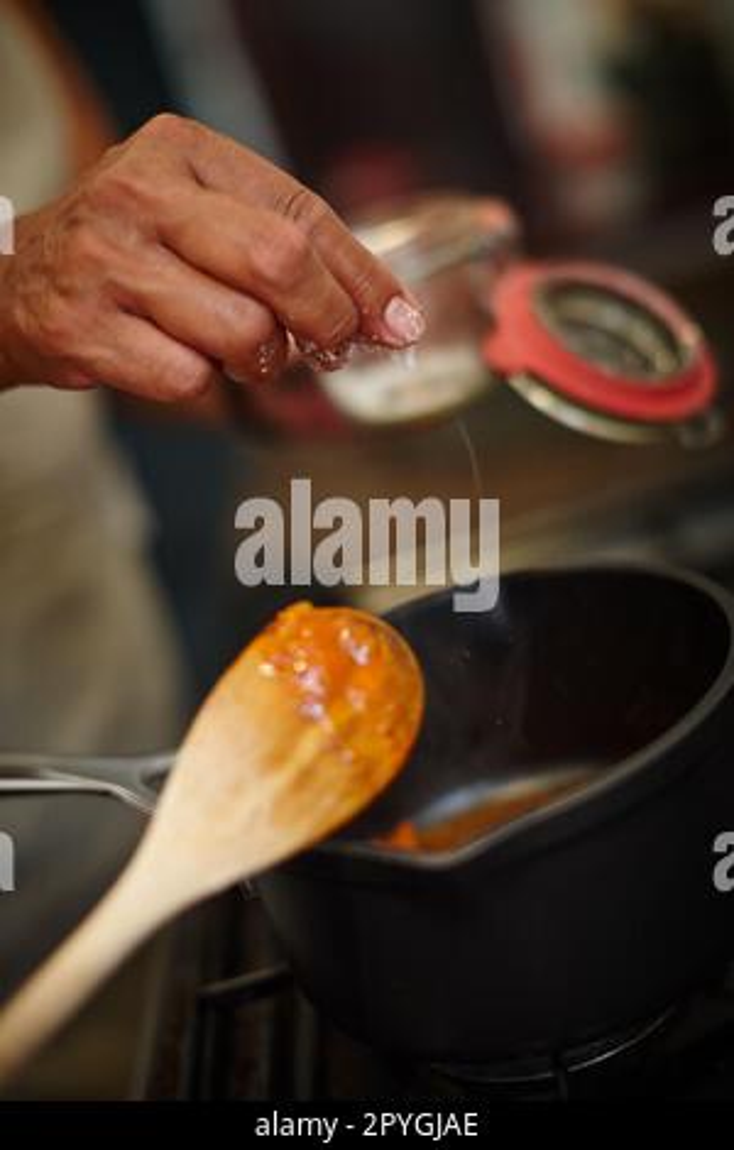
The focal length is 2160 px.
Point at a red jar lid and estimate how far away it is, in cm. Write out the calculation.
Pixel: (600, 343)
Opposite edges: (493, 297), (715, 390)
Apparent size = √((715 - 493)² + (390 - 297)²) = 241 px
Real size ≈ 9.3 cm
Depth = focal length × real size / apparent size = 2160 × 9.3 / 241 = 83.4 cm
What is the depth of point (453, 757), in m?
0.84
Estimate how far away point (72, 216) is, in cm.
69.4
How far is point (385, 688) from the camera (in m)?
0.72
